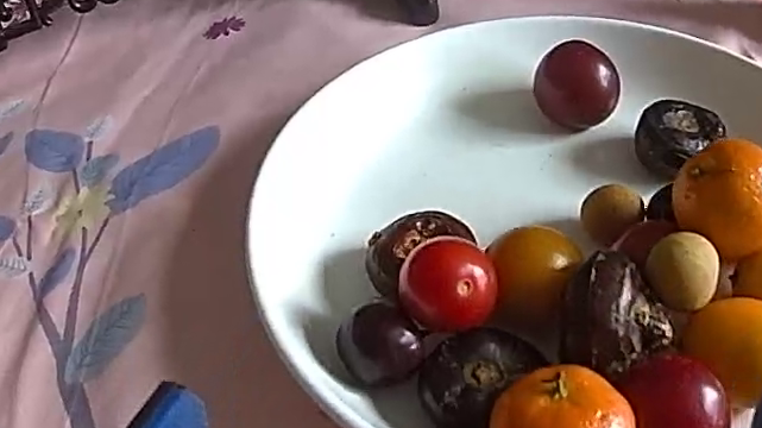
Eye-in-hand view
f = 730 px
Which way in the image should the red cherry tomato at (449, 284) be dragged so it ends up nearer the dark red plum, left or right?
right
If someone accidentally deleted half the image and the dark red plum vanished, which half went, right or left?
right
